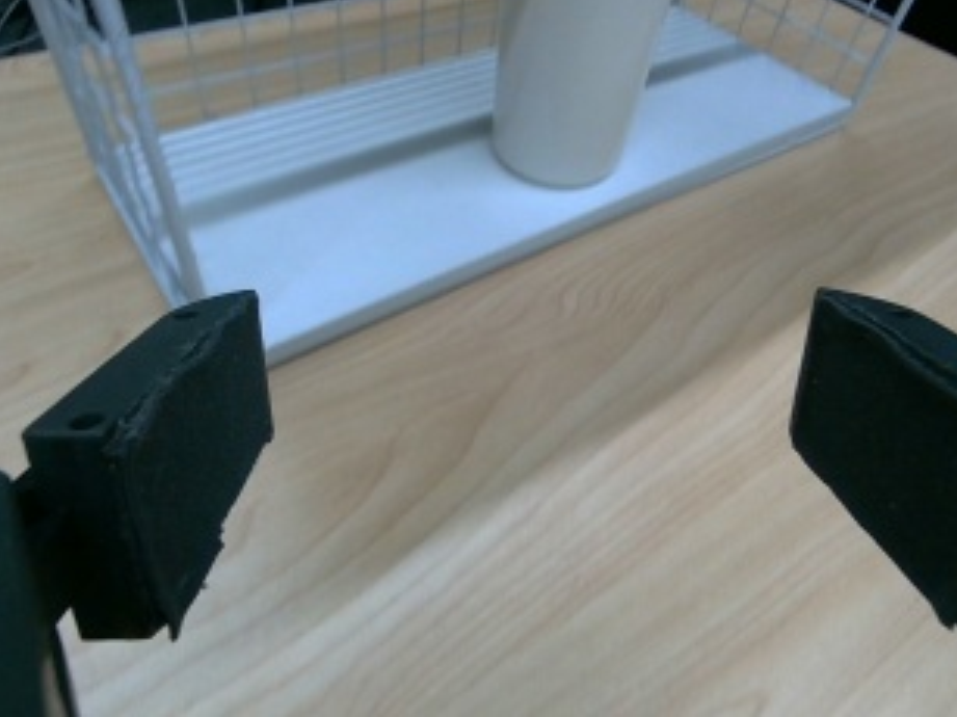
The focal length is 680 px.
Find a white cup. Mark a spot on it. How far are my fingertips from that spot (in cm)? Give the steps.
Where the fingertips would meet: at (546, 355), depth ~ 11.2 cm
White cup: at (584, 14), depth ~ 25.5 cm
Ahead = object depth - fingertip depth = 25.5 - 11.2 = 14.3 cm
Right of the fingertips ~ 2.7 cm
Down from the fingertips ~ -12.7 cm
Total distance = sqrt(ahead**2 + right**2 + down**2) = sqrt(14.3**2 + 2.7**2 + (-12.7)**2) = 19.3 cm
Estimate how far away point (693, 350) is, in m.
0.285
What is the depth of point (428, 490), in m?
0.229
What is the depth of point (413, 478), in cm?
23.2
